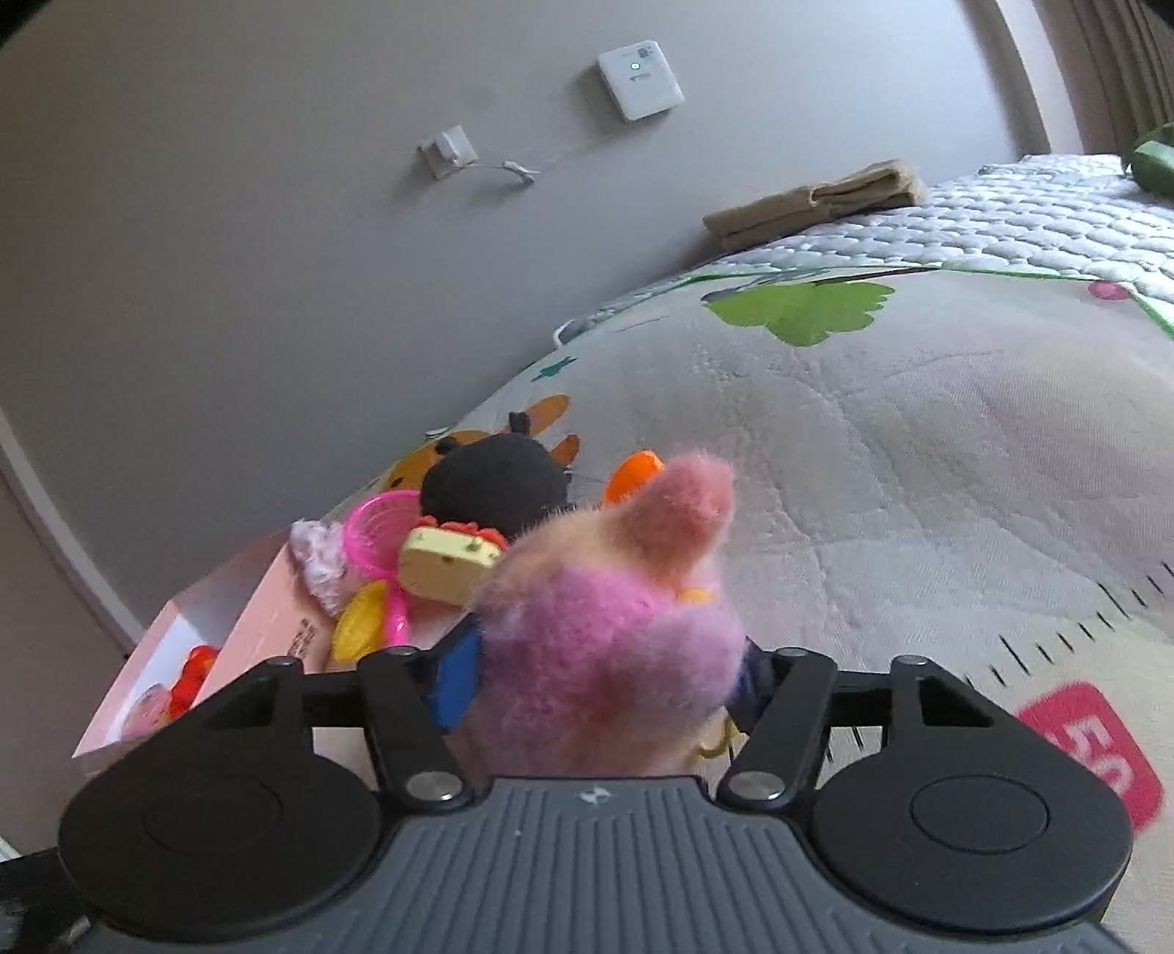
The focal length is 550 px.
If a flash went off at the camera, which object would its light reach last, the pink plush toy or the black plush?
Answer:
the black plush
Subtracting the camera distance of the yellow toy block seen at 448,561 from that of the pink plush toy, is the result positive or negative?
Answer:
negative
